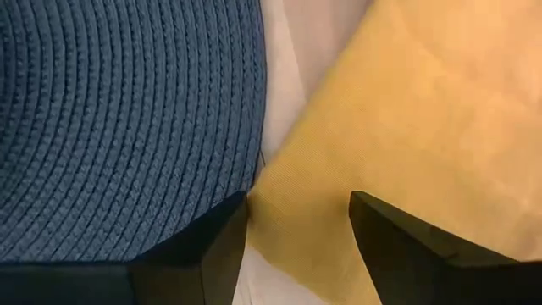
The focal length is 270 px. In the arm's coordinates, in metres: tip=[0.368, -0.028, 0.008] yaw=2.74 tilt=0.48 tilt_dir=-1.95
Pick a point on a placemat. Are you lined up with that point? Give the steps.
Placemat: pixel (127, 119)
Going straight down, the gripper lands at: (298, 200)
Gap right in the image ≈ -0.076 m
Gap up in the image ≈ 0.035 m
Image right, in the arm's axes = (cos(yaw), sin(yaw)) = (cos(2.74), sin(2.74)) = (-0.920, 0.391)
Image up, in the arm's axes = (-sin(yaw), cos(yaw)) = (-0.391, -0.920)
Move = gap right × image right + gap up × image up = -0.076 × (-0.920, 0.391) + 0.035 × (-0.391, -0.920) = (0.056, -0.062) m
Goal = tip + move = (0.368, -0.028) + (0.056, -0.062) = (0.424, -0.090) m
Length of the move = √(0.056² + (-0.062)²) = 0.084 m
Lined up (within 0.02 m)? 0.084 ≥ 0.02, so no
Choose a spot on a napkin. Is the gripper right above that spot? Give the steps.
Napkin: pixel (406, 110)
Going straight down, the gripper lands at: (298, 200)
Gap right in the image ≈ 0.049 m
Gap up in the image ≈ 0.039 m
Image right, in the arm's axes = (cos(yaw), sin(yaw)) = (cos(2.74), sin(2.74)) = (-0.920, 0.391)
Image up, in the arm's axes = (-sin(yaw), cos(yaw)) = (-0.391, -0.920)
Move = gap right × image right + gap up × image up = 0.049 × (-0.920, 0.391) + 0.039 × (-0.391, -0.920) = (-0.060, -0.017) m
Goal = tip + move = (0.368, -0.028) + (-0.060, -0.017) = (0.308, -0.045) m
Length of the move = √((-0.060)² + (-0.017)²) = 0.062 m
Lined up (within 0.02 m)? 0.062 ≥ 0.02, so no
